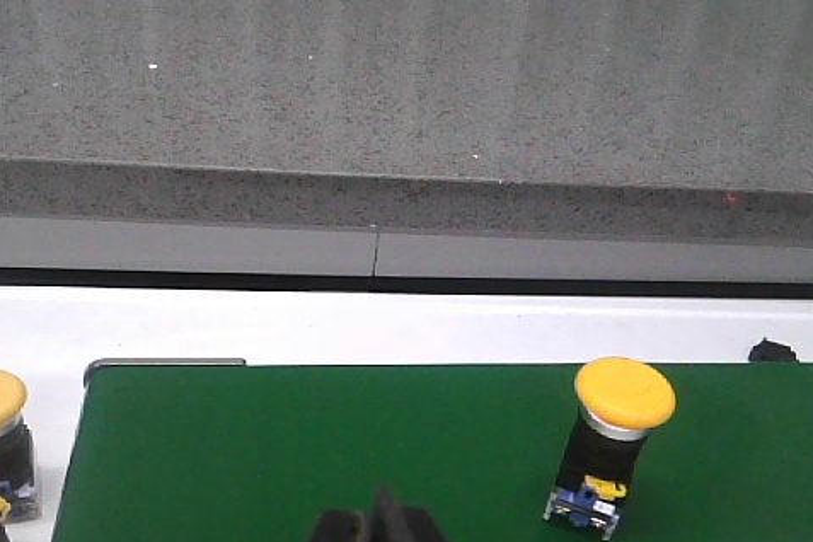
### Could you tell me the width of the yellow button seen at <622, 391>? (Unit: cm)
approximately 3.7 centimetres

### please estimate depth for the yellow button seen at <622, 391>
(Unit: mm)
approximately 325 millimetres

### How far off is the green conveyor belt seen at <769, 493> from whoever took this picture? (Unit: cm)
approximately 39.1 centimetres

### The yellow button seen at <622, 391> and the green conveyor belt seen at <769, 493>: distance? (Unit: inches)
approximately 4.7 inches

